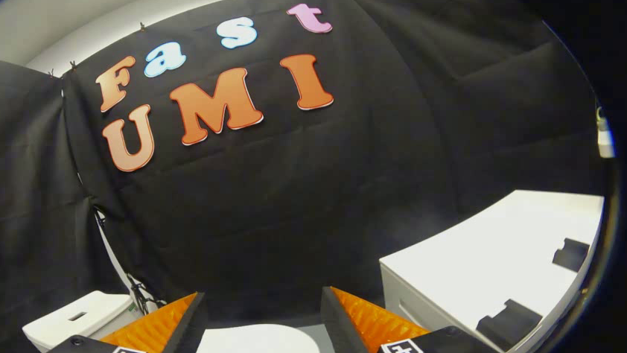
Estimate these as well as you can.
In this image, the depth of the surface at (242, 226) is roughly 0.869 m.
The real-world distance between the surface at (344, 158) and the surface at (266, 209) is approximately 0.365 m.
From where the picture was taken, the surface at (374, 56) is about 0.929 m away.
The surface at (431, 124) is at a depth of 0.971 m.
